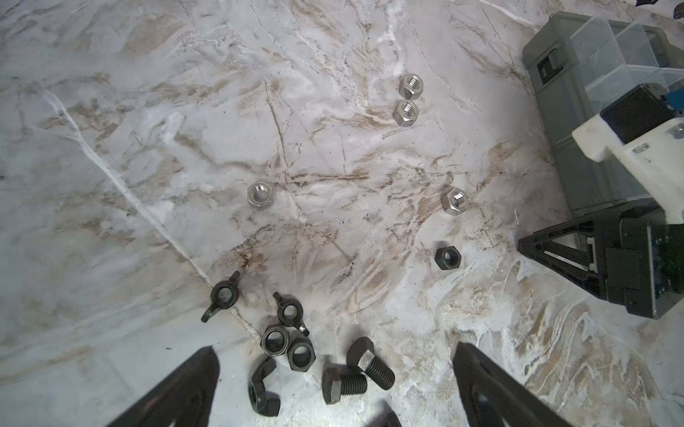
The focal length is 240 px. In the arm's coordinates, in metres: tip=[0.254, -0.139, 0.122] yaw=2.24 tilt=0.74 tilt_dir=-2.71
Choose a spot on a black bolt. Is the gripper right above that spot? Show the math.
Black bolt: at (362, 359)
Spot straight below the gripper: (308, 327)
Offset right in the picture: about 0.041 m
Offset up in the picture: about -0.022 m
Picture right, in the arm's axes = (cos(yaw), sin(yaw)) = (cos(2.24), sin(2.24)) = (-0.620, 0.784)
Picture up, in the arm's axes = (-sin(yaw), cos(yaw)) = (-0.784, -0.620)
Move = offset right * picture right + offset up * picture up = 0.041 * (-0.620, 0.784) + (-0.022) * (-0.784, -0.620) = (-0.008, 0.046) m
Goal = tip + move = (0.254, -0.139) + (-0.008, 0.046) = (0.246, -0.093) m
Distance to move = sqrt((-0.008)^2 + 0.046^2) = 0.047 m
Lined up (within 0.02 m)? 0.047 >= 0.02, so no
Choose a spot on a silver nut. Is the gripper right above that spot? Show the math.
Silver nut: at (404, 116)
Spot straight below the gripper: (308, 327)
Offset right in the picture: about 0.098 m
Offset up in the picture: about 0.195 m
Picture right, in the arm's axes = (cos(yaw), sin(yaw)) = (cos(2.24), sin(2.24)) = (-0.620, 0.784)
Picture up, in the arm's axes = (-sin(yaw), cos(yaw)) = (-0.784, -0.620)
Move = offset right * picture right + offset up * picture up = 0.098 * (-0.620, 0.784) + 0.195 * (-0.784, -0.620) = (-0.214, -0.044) m
Goal = tip + move = (0.254, -0.139) + (-0.214, -0.044) = (0.040, -0.183) m
Distance to move = sqrt((-0.214)^2 + (-0.044)^2) = 0.218 m
Lined up (within 0.02 m)? 0.218 >= 0.02, so no
